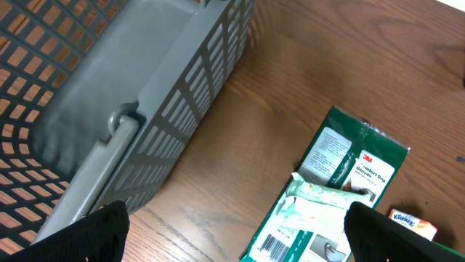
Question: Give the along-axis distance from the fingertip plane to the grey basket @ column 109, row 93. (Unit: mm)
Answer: 319 mm.

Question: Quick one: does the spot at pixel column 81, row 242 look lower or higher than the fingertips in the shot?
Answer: The spot at pixel column 81, row 242 is lower in the shot.

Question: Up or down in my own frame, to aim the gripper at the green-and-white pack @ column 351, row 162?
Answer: Move the gripper down.

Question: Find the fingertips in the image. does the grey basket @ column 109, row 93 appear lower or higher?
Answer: The grey basket @ column 109, row 93 is higher in the image.

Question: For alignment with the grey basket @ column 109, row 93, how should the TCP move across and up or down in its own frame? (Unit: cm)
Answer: You'd move 21.5 cm to the left and 4.7 cm down.

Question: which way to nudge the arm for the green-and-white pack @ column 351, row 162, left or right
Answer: Should be right.

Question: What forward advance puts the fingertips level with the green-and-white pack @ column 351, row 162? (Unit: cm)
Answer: 24.8 cm more.

